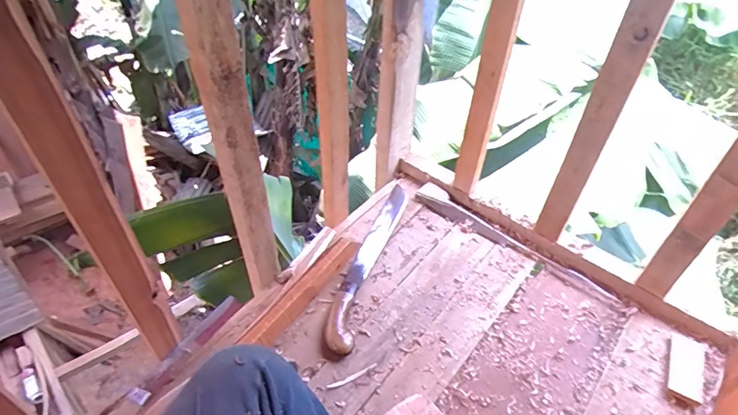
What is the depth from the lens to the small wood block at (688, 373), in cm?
72.2
